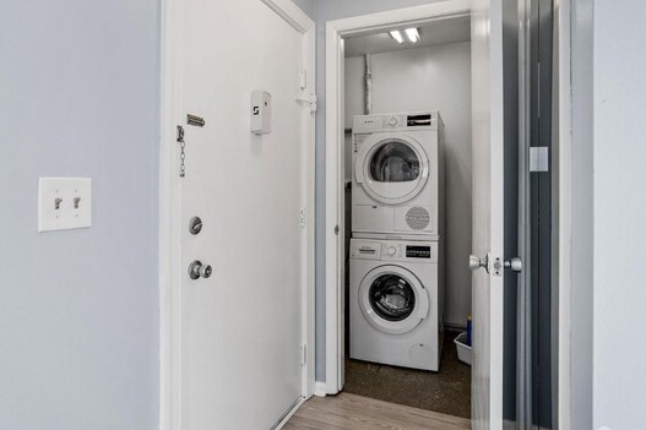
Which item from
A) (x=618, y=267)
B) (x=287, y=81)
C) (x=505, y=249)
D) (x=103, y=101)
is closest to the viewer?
(x=618, y=267)

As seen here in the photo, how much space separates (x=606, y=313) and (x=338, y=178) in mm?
1691

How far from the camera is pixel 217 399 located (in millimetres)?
1542

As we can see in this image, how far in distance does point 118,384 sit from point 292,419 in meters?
1.20

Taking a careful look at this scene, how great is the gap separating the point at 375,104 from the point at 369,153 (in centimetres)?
100

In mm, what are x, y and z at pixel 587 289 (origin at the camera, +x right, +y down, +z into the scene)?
(466, 131, 671)

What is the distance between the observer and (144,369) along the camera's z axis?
1.19m

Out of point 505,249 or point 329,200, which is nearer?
point 505,249

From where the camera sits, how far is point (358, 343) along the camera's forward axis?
110 inches

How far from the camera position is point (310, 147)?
218 cm

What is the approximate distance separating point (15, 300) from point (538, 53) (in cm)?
155

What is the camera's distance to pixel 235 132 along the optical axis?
1.59m

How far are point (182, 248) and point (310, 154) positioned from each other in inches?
41.7

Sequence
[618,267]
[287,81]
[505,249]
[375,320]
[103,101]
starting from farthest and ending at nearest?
[375,320] → [287,81] → [505,249] → [103,101] → [618,267]

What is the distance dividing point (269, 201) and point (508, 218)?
1.08 m

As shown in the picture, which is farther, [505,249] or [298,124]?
[298,124]

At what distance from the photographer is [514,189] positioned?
1638 millimetres

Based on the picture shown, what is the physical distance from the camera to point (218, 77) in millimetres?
1474

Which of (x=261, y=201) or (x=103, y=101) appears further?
(x=261, y=201)

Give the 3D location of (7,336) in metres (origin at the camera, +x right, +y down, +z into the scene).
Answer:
(-0.66, 0.26, 0.84)

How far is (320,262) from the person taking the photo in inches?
89.9

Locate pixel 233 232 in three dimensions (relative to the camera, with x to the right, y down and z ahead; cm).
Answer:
(-37, 7, 160)

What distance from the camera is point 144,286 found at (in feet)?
3.86
